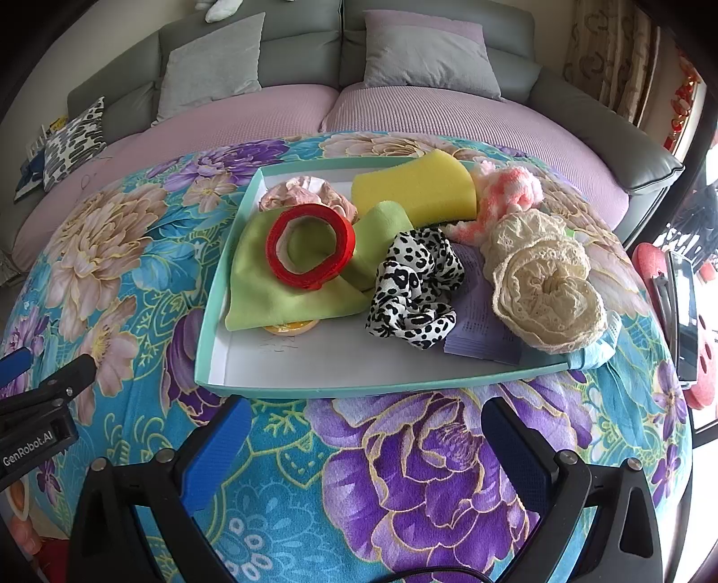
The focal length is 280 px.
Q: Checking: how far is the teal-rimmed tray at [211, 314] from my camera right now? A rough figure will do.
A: It's about 16 centimetres away.
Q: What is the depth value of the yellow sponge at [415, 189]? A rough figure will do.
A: 19 centimetres, roughly.
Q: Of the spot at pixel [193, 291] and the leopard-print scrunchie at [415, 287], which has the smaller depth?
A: The leopard-print scrunchie at [415, 287] is nearer.
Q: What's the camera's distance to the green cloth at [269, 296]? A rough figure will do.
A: 17 centimetres, roughly.
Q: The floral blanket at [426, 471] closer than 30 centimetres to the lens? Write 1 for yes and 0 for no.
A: 1
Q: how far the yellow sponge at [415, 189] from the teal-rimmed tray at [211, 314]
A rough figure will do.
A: It comes to 17 centimetres.
